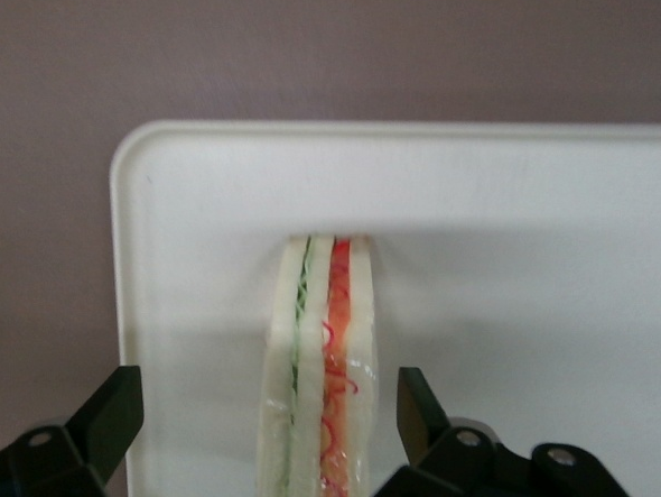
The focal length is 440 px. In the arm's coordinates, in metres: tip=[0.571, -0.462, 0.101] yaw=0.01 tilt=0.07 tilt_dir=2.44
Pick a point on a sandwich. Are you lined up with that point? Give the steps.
Sandwich: at (319, 362)
Going straight down, the gripper lands at: (279, 351)
Offset right in the image ≈ 0.017 m
Offset up in the image ≈ -0.003 m
Image right, in the arm's axes = (cos(yaw), sin(yaw)) = (cos(0.01), sin(0.01)) = (1.000, 0.010)
Image up, in the arm's axes = (-sin(yaw), cos(yaw)) = (-0.010, 1.000)
Move = offset right × image right + offset up × image up = 0.017 × (1.000, 0.010) + (-0.003) × (-0.010, 1.000) = (0.017, -0.003) m
Target = tip + move = (0.571, -0.462) + (0.017, -0.003) = (0.588, -0.465) m
Distance to move = √(0.017² + (-0.003)²) = 0.017 m
Lined up (within 0.02 m)? 0.017 < 0.02, so yes
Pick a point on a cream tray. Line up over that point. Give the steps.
Cream tray: at (196, 239)
Going straight down, the gripper lands at: (279, 351)
Offset right in the image ≈ -0.057 m
Offset up in the image ≈ 0.039 m
Image right, in the arm's axes = (cos(yaw), sin(yaw)) = (cos(0.01), sin(0.01)) = (1.000, 0.010)
Image up, in the arm's axes = (-sin(yaw), cos(yaw)) = (-0.010, 1.000)
Move = offset right × image right + offset up × image up = -0.057 × (1.000, 0.010) + 0.039 × (-0.010, 1.000) = (-0.057, 0.038) m
Target = tip + move = (0.571, -0.462) + (-0.057, 0.038) = (0.514, -0.424) m
Distance to move = √((-0.057)² + 0.038²) = 0.069 m
Lined up before the move (within 0.02 m)? 0.069 ≥ 0.02, so no
